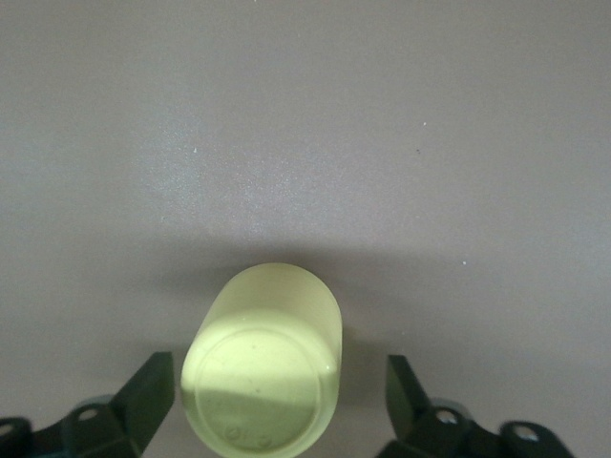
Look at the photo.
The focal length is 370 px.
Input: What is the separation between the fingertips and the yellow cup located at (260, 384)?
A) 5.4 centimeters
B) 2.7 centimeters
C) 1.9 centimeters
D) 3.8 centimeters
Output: D
